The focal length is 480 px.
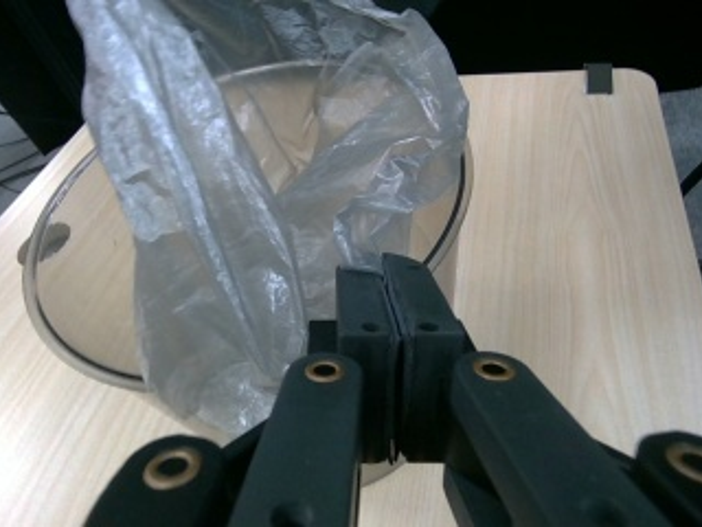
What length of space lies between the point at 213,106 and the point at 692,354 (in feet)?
0.911

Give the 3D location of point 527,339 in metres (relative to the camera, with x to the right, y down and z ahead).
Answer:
(0.105, 0.045, 0.286)

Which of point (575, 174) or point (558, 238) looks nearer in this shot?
point (558, 238)

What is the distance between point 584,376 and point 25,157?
6.844 feet

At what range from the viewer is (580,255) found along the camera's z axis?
317 mm

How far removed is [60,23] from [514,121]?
138.1cm

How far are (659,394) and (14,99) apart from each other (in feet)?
5.586

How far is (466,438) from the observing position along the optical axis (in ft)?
0.224

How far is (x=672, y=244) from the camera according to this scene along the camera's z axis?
0.310m

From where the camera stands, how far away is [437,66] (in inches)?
6.52

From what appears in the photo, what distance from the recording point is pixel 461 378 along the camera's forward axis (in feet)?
0.231

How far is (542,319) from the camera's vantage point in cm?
29.2

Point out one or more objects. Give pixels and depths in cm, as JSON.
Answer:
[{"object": "bag", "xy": [240, 198], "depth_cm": 13.1}]

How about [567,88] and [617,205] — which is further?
[567,88]

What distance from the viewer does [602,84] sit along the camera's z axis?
0.426 metres

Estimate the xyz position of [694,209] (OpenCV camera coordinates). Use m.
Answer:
(0.815, -0.128, 1.138)

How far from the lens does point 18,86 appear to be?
1.356 m

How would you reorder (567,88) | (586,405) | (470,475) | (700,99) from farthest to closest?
(700,99) > (567,88) > (586,405) > (470,475)
